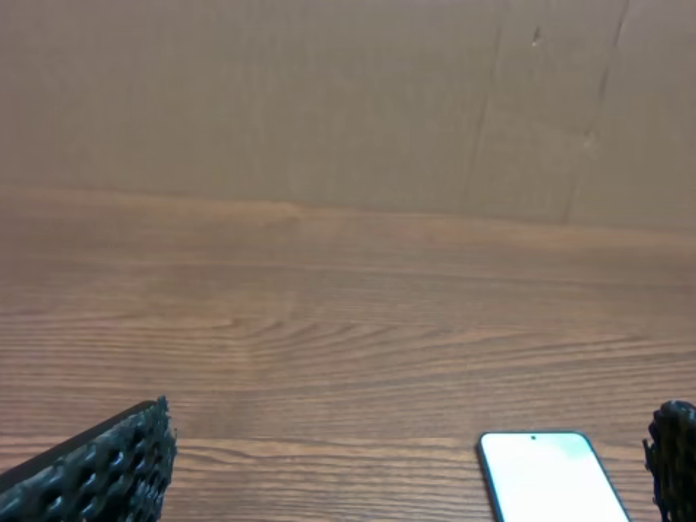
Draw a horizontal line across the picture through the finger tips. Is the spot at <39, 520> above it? No.
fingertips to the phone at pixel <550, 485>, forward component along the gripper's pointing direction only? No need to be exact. The remaining forward travel before the fingers are even with the phone at pixel <550, 485> is 12 cm.
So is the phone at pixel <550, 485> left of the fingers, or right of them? To line up with the phone at pixel <550, 485>, the gripper must shift right.
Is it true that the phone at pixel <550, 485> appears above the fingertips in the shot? No.
